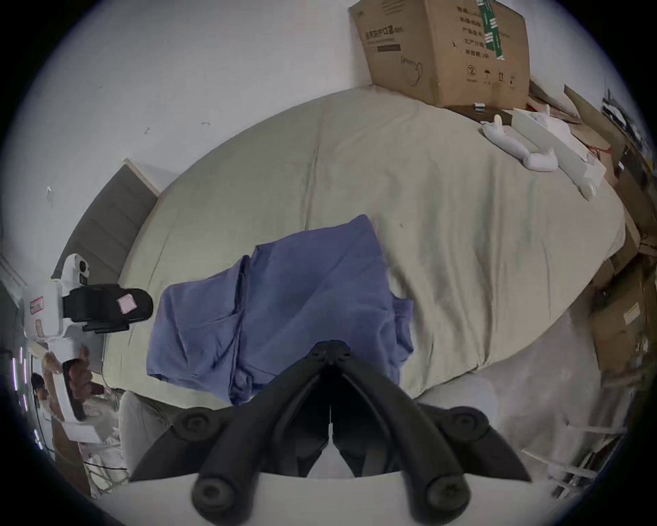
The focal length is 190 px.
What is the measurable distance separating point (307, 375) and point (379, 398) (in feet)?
0.102

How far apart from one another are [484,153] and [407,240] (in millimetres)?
293

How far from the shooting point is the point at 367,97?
0.574 metres

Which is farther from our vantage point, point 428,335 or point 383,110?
point 383,110

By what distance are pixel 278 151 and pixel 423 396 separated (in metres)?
0.588

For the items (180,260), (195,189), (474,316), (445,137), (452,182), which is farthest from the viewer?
(195,189)

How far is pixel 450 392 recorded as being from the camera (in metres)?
0.130

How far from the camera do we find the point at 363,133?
38.9 cm

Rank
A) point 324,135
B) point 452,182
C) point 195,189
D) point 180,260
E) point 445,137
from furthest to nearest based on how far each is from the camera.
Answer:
point 195,189 > point 324,135 > point 180,260 > point 445,137 > point 452,182

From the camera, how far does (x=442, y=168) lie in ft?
0.873

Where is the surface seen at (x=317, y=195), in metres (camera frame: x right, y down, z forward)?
(-0.018, -0.113, 0.310)

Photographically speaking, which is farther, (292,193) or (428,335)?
(292,193)

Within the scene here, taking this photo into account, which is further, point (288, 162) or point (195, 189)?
point (195, 189)

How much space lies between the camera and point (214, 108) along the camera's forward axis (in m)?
0.688

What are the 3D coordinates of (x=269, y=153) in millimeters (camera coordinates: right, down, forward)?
(-170, -316, 485)

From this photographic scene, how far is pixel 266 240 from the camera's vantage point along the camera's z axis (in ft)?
0.961

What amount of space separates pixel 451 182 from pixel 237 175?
52.2 cm

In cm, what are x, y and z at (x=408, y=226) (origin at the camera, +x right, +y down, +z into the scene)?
(10.2, -4.7, 23.0)

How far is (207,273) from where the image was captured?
305 mm

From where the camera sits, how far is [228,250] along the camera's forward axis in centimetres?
31.5

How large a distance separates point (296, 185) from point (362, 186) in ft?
0.427

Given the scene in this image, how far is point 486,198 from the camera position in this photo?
21.5 centimetres

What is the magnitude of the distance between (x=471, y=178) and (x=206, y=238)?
516 millimetres
